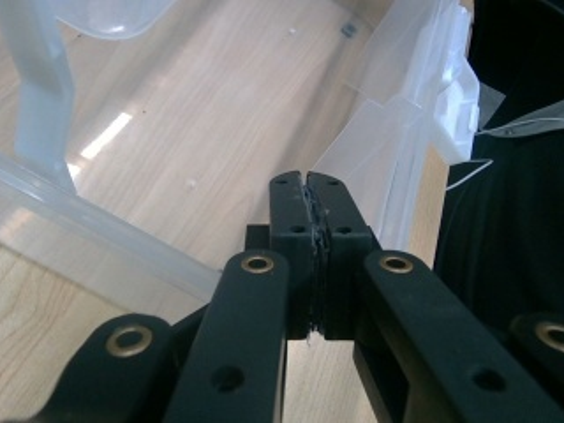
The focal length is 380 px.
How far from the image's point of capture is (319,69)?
292mm

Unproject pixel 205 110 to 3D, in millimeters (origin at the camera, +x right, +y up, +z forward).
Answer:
(-48, 63, 237)

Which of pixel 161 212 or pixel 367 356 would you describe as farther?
pixel 161 212

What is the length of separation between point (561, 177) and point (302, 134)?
20.1 centimetres

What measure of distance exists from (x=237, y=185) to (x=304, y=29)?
6.42 inches

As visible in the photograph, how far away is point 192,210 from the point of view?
0.674 feet

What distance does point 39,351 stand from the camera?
154 mm

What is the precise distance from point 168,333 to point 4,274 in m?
0.143

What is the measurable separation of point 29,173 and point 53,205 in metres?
0.010

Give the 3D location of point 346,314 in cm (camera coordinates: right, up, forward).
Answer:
(1.5, -2.4, 8.9)

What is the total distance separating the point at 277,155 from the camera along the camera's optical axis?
0.794 feet

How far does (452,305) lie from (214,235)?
0.153m

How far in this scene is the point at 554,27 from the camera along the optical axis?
426 millimetres

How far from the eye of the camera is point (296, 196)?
109 mm

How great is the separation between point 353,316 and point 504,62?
53.0cm

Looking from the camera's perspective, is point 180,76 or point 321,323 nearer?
point 321,323

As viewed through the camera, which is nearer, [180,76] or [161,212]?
[161,212]

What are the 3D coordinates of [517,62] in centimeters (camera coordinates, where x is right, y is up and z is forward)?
(29.5, 18.7, 48.1)

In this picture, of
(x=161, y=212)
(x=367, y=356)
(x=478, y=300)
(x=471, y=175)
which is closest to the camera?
(x=367, y=356)

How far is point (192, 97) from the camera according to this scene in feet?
0.780

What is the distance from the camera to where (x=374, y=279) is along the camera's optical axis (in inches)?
2.85

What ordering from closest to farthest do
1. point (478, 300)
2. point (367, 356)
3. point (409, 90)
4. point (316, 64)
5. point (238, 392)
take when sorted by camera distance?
point (238, 392)
point (367, 356)
point (409, 90)
point (478, 300)
point (316, 64)

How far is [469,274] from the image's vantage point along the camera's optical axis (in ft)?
0.904
